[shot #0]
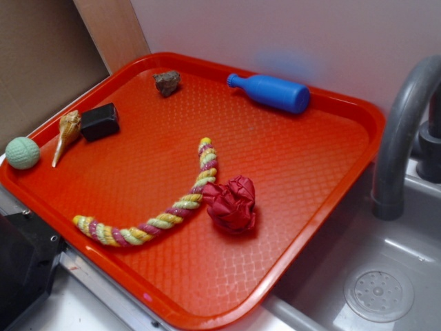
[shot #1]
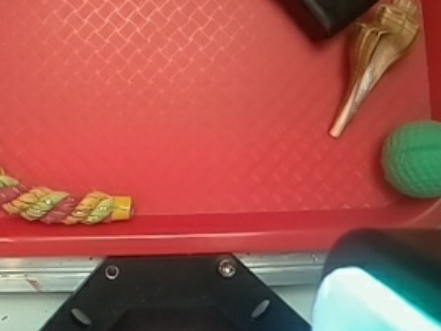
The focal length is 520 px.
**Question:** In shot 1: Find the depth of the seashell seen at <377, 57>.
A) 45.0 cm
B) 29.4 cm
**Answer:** B

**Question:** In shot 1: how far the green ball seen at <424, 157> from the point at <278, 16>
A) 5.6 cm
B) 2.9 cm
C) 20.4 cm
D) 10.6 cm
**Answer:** D

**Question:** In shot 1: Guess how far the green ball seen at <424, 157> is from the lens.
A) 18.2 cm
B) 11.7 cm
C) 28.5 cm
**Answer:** C

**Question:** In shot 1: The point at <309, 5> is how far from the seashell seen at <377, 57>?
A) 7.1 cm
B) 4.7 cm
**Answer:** B

